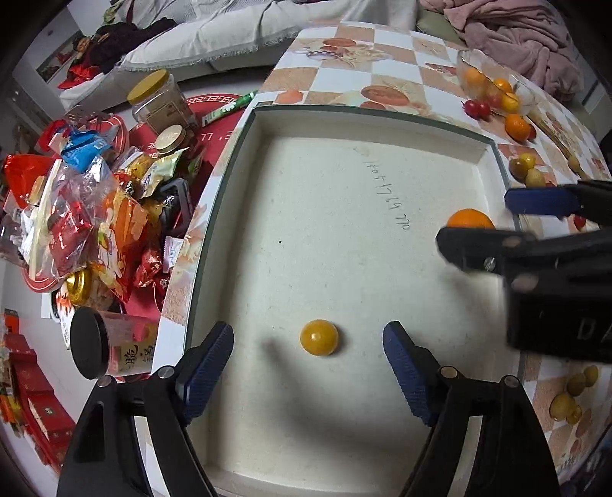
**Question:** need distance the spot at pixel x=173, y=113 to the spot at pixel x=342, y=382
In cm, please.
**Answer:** 57.2

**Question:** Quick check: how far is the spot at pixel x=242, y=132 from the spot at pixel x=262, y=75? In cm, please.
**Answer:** 129.3

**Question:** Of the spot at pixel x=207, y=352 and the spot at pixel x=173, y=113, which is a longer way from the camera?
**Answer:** spot at pixel x=173, y=113

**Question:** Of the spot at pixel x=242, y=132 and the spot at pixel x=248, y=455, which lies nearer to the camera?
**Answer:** spot at pixel x=248, y=455

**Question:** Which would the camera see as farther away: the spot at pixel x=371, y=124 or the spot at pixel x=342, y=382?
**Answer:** spot at pixel x=371, y=124

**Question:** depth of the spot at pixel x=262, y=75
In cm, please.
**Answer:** 100.9

